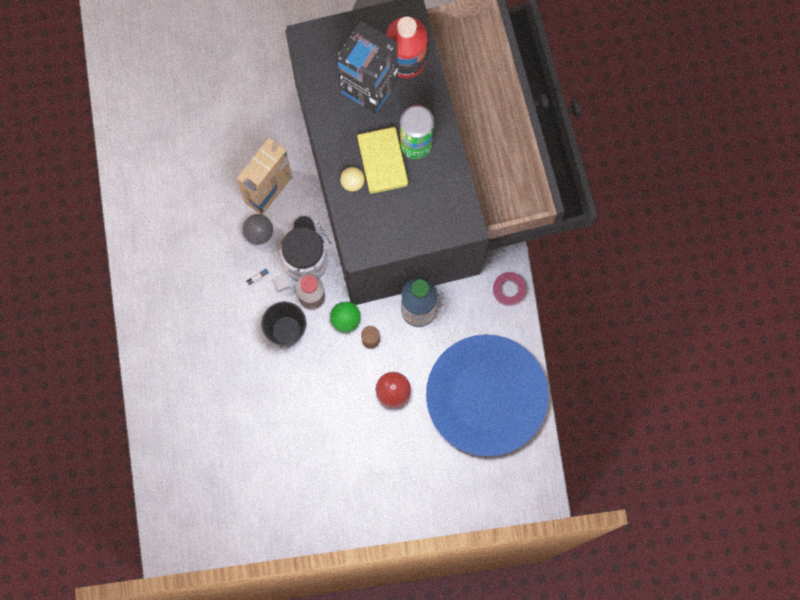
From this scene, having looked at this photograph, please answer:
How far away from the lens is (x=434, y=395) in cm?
295.4

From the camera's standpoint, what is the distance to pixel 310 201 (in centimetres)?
304.0

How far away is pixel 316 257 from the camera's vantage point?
289.1cm

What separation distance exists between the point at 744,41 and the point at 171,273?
5.501ft

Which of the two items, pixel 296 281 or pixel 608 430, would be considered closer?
pixel 296 281

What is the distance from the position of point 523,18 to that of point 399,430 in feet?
2.55

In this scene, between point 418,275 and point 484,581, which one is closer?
point 418,275

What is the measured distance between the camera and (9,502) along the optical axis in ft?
12.32

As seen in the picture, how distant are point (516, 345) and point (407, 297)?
247 mm

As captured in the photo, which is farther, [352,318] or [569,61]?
[569,61]

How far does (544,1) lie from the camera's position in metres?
4.00

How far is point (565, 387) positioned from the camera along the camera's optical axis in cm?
381.1

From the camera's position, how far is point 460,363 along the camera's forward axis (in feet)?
9.76

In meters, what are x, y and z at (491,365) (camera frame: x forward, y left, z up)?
(2.978, -0.165, -0.118)

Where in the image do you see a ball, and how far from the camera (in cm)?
[345,316], 294.1 cm

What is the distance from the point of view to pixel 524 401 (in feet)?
9.72

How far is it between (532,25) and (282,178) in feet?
1.72

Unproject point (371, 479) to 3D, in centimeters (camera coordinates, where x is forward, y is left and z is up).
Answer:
(294.1, 5.1, -32.0)
